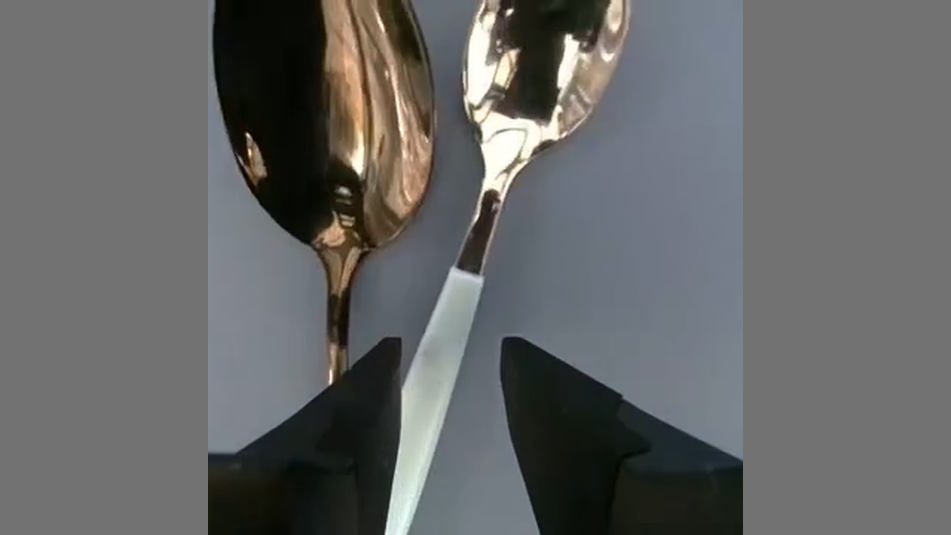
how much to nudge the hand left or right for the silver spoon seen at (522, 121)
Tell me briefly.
0.012m to the right, roughly.
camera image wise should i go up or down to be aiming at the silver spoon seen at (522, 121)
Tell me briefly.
Up, toward the silver spoon seen at (522, 121).
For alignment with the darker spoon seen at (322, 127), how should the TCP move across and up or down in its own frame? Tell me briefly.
0.025m to the left and 0.050m up.
